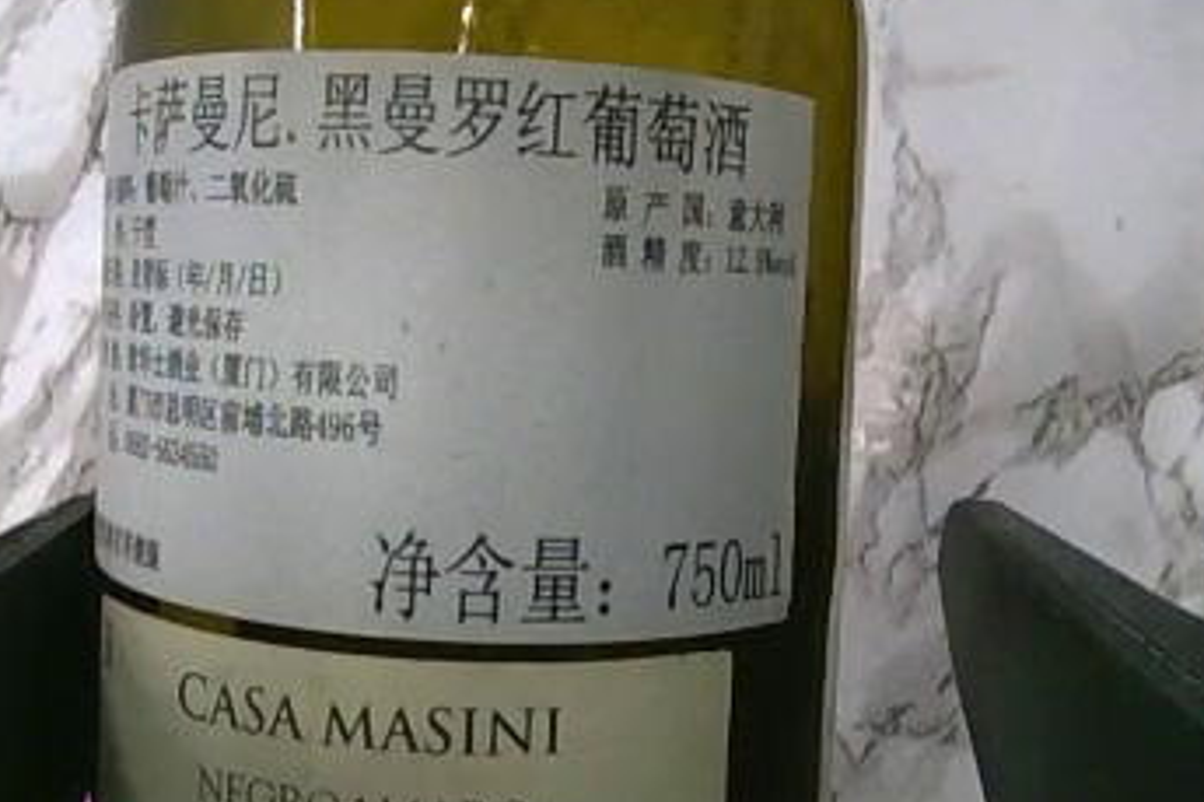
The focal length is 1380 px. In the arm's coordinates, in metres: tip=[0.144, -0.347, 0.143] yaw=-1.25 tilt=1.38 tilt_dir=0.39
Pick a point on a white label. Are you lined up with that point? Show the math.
White label: at (456, 316)
Spot straight below the gripper: (534, 533)
Error right in the picture ≈ 0.011 m (measured in the arm's xy plane; from this camera angle, the point appears left of the landing spot)
Error up in the picture ≈ -0.001 m
Picture right, in the arm's axes = (cos(yaw), sin(yaw)) = (cos(-1.25), sin(-1.25)) = (0.315, -0.949)
Picture up, in the arm's axes = (-sin(yaw), cos(yaw)) = (0.949, 0.315)
Move = error right × picture right + error up × picture up = 0.011 × (0.315, -0.949) + (-0.001) × (0.949, 0.315) = (0.003, -0.011) m
Target = tip + move = (0.144, -0.347) + (0.003, -0.011) = (0.147, -0.358) m
Length of the move = √(0.003² + (-0.011)²) = 0.011 m
Lined up (within 0.02 m)? 0.011 < 0.02, so yes
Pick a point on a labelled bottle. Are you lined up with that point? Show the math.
Labelled bottle: at (481, 131)
Spot straight below the gripper: (534, 533)
Error right in the picture ≈ 0.015 m (measured in the arm's xy plane; from this camera angle, the point appears left of the landing spot)
Error up in the picture ≈ 0.012 m
Picture right, in the arm's axes = (cos(yaw), sin(yaw)) = (cos(-1.25), sin(-1.25)) = (0.315, -0.949)
Picture up, in the arm's axes = (-sin(yaw), cos(yaw)) = (0.949, 0.315)
Move = error right × picture right + error up × picture up = 0.015 × (0.315, -0.949) + 0.012 × (0.949, 0.315) = (0.016, -0.010) m
Target = tip + move = (0.144, -0.347) + (0.016, -0.010) = (0.160, -0.357) m
Length of the move = √(0.016² + (-0.010)²) = 0.019 m
Lined up (within 0.02 m)? 0.019 < 0.02, so yes
